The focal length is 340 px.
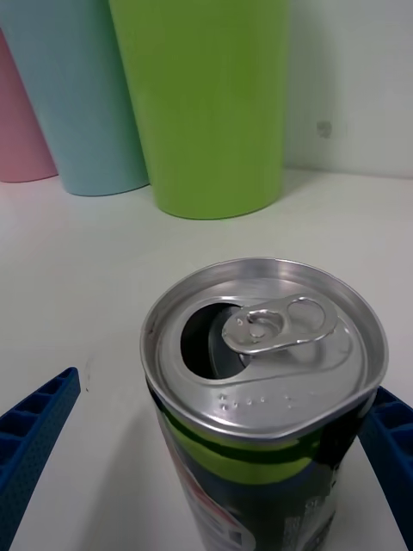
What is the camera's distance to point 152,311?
3.25 inches

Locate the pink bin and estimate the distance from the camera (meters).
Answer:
(19, 120), 0.450 meters

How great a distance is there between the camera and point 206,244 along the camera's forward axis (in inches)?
12.03

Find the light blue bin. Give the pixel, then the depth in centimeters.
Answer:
(74,90), 35.2 centimeters

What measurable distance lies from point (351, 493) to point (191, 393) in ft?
0.373

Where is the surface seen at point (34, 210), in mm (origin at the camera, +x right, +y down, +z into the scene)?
(-206, -83, 412)

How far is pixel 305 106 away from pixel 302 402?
40.7cm

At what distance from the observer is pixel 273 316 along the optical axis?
79mm

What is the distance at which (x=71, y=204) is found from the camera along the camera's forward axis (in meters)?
0.415

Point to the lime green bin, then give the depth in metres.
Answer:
(203, 104), 0.281 metres

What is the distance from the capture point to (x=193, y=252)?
0.297 metres

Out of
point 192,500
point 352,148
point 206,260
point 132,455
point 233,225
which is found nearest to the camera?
point 192,500

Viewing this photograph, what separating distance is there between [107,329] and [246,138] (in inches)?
8.07

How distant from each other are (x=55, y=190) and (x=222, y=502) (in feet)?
1.546

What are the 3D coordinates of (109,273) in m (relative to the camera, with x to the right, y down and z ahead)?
(-0.078, -0.004, 0.283)

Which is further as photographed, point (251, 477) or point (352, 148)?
point (352, 148)

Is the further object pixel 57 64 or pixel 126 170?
pixel 126 170

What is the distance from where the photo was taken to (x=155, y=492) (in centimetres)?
14.3

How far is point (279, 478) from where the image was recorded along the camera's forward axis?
6.2cm

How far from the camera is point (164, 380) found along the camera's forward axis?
7.0 cm
